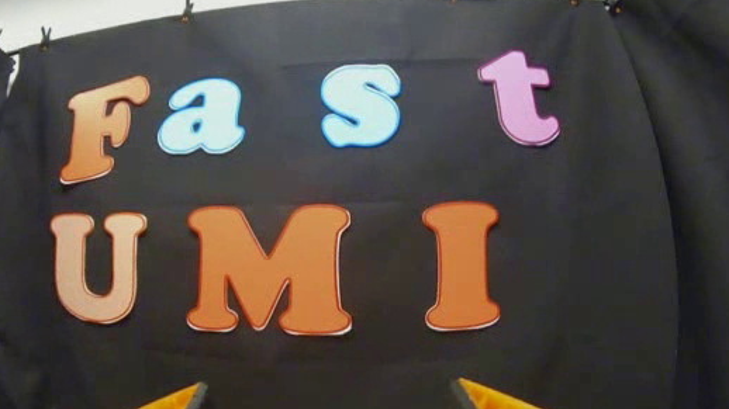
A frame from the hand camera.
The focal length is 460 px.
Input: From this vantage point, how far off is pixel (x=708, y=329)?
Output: 82.6 cm
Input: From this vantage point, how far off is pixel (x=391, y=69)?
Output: 121.8 cm
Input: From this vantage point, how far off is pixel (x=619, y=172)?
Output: 106.9 cm
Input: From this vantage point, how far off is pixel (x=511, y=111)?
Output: 117.3 cm
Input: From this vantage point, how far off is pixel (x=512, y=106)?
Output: 117.9 cm
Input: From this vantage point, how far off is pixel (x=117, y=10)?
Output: 182.3 cm
